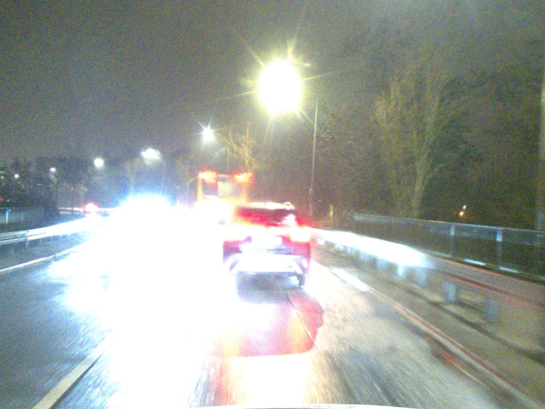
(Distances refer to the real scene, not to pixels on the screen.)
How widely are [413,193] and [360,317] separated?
13.6 metres

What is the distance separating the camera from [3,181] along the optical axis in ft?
174

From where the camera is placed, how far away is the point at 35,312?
7820mm

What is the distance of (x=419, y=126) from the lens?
20004mm

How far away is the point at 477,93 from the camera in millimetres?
23392

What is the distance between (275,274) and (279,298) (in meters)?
0.47

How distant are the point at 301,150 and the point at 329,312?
45.1m

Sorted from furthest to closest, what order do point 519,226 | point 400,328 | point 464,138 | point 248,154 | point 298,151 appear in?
point 298,151
point 464,138
point 248,154
point 519,226
point 400,328

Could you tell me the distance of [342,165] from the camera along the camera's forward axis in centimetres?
2988

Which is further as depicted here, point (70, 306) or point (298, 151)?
point (298, 151)

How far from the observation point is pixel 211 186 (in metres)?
27.0

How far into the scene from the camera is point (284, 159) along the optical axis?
2080 inches

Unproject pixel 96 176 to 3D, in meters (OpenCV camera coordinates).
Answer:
(-18.74, -2.90, 59.09)

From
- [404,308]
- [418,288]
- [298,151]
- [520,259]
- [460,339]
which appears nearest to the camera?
[460,339]

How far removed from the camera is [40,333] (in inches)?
262

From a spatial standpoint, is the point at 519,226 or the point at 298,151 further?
the point at 298,151

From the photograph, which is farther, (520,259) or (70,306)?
(520,259)

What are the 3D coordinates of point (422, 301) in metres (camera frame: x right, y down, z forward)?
(2.28, 1.40, 8.29)

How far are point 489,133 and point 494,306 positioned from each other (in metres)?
17.3

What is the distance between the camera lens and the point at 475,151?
47184 mm

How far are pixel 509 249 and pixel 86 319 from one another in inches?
356

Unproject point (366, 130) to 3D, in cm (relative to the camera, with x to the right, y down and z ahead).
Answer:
(430, -320, 2496)

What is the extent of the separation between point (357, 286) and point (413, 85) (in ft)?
35.8
